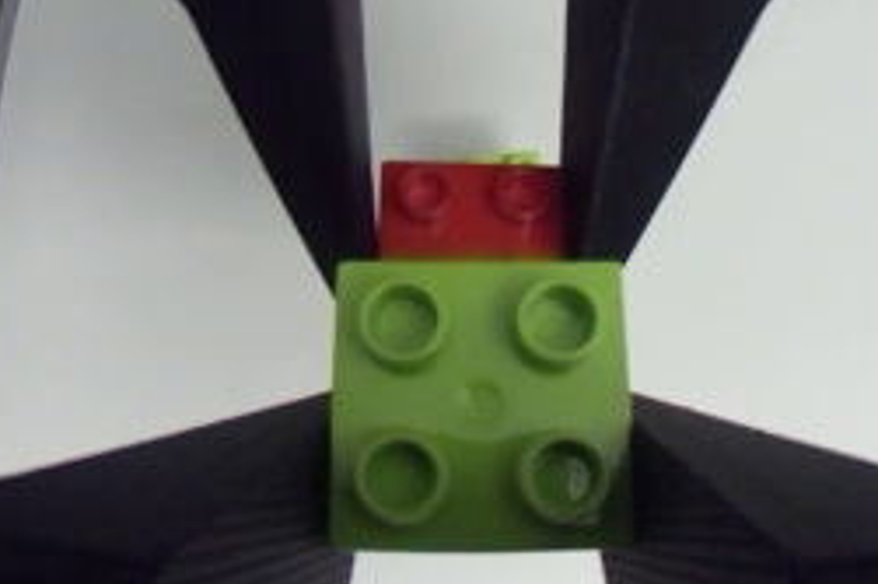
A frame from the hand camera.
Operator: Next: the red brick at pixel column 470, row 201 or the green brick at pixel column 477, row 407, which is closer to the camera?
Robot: The green brick.
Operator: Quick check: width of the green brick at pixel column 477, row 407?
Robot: Roughly 0.032 metres.
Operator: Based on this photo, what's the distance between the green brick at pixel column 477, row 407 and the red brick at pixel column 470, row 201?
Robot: Roughly 0.055 metres.
